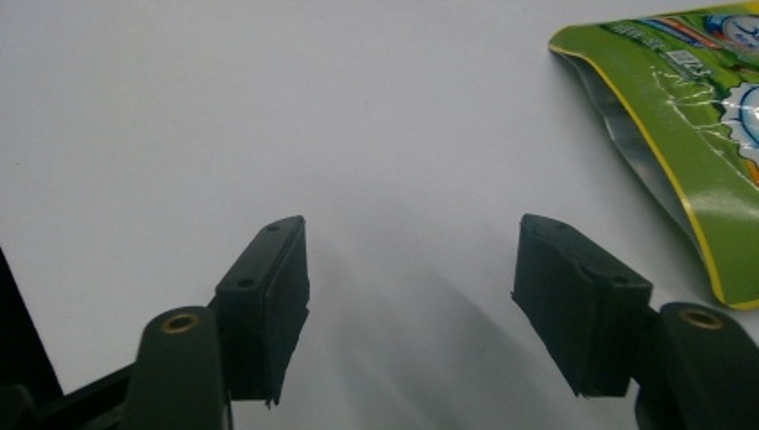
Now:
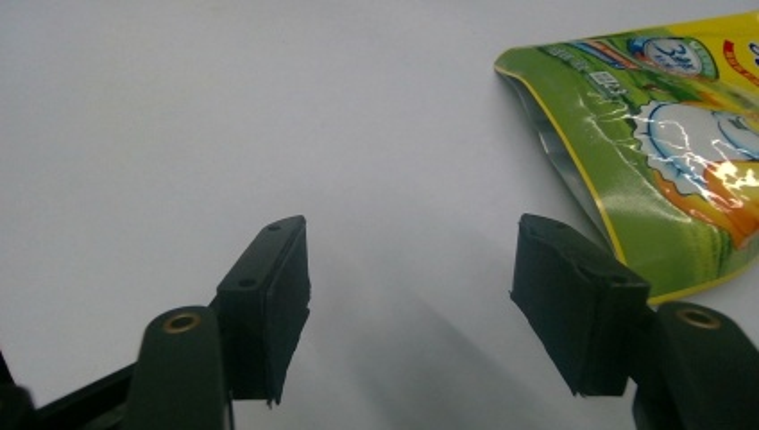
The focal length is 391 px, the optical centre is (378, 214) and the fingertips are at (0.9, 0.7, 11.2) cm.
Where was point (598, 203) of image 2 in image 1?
[682, 195]
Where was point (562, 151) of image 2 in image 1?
[634, 137]
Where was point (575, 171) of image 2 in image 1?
[651, 159]
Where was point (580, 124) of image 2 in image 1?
[657, 108]
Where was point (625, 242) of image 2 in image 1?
[714, 242]
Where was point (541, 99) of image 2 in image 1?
[610, 80]
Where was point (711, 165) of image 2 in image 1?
out of view
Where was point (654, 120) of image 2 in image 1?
[746, 105]
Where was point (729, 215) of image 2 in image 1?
out of view
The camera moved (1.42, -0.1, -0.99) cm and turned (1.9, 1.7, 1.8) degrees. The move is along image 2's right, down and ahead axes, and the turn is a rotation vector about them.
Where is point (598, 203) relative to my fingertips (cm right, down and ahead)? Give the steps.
In image 1: (682, 195)
Lens distortion: small
Without the rotation = (682, 195) rotated by (-1.9, -1.7, -1.8) degrees = (663, 199)
Parallax in x = 663 - 598 = 65 px
Pixels from centre = 663 - 378 = 285 px
Depth = (focal length * move right - pixels from centre * move ahead) / parallax = (391 * 1.42 - 285 * (-0.99)) / 65 = (555.22 - (-282.15)) / 65 = 837.37 / 65 = 12.9 cm
Right of the camera = (x - centre x) * depth / focal length = (598 - 378) * 12.9 / 391 = 7.3 cm
Down from the camera = (y - centre y) * depth / focal length = (203 - 214) * 12.9 / 391 = -0.4 cm
Offset = (right, down, depth) - fingertips = (7.3, -0.4, 12.9) - (0.9, 0.7, 11.2) = (6.4, -1.1, 1.7) cm
Would the fingertips close on that exact spot? no
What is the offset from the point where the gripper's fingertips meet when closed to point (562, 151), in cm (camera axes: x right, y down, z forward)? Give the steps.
In image 1: (634, 137)
Lens distortion: small
Without the rotation = (634, 137) rotated by (-1.9, -1.7, -1.8) degrees = (614, 144)
Parallax in x = 614 - 562 = 52 px
Pixels from centre = 614 - 378 = 236 px
Depth = (focal length * move right - pixels from centre * move ahead) / parallax = (391 * 1.42 - 236 * (-0.99)) / 52 = (555.22 - (-233.64)) / 52 = 788.86 / 52 = 15.2 cm
Right of the camera = (x - centre x) * depth / focal length = (562 - 378) * 15.2 / 391 = 7.2 cm
Down from the camera = (y - centre y) * depth / focal length = (151 - 214) * 15.2 / 391 = -2.4 cm
Offset = (right, down, depth) - fingertips = (7.2, -2.4, 15.2) - (0.9, 0.7, 11.2) = (6.3, -3.1, 4.0) cm
Would the fingertips close on that exact spot? no
